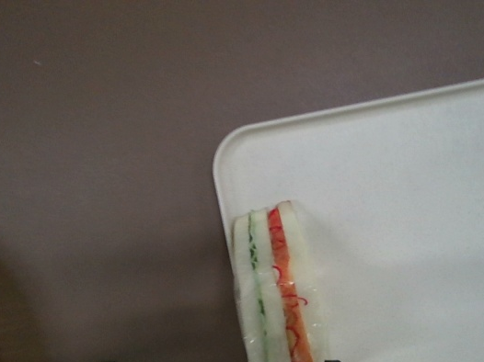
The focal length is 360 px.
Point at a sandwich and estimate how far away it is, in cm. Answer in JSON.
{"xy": [279, 311], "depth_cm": 22.4}
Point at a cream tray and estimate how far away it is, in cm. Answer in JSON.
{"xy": [434, 211], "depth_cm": 27.8}
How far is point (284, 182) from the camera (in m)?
0.28
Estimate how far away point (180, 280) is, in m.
0.30
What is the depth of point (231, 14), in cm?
27.0
